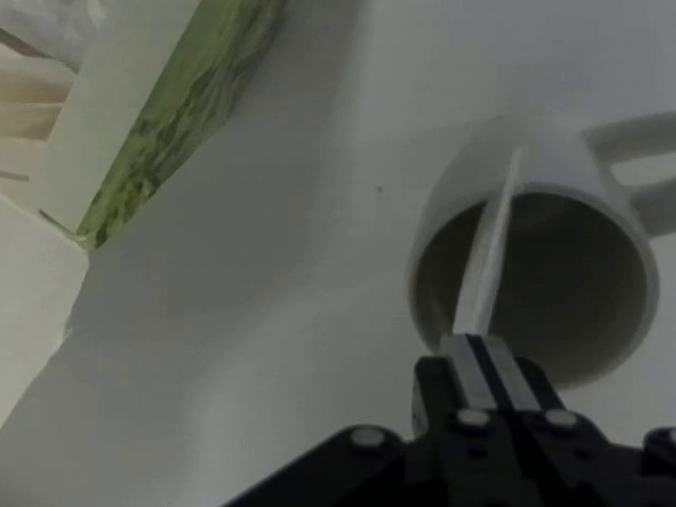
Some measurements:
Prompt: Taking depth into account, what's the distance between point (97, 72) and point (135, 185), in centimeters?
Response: around 4.0 centimeters

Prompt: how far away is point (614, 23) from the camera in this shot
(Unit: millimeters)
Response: around 289 millimeters

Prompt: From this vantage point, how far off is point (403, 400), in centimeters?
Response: around 39.7 centimeters

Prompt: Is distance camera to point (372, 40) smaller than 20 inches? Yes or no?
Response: yes

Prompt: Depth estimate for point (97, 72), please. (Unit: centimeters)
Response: around 19.9 centimeters

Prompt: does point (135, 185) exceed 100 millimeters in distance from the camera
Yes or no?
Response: yes

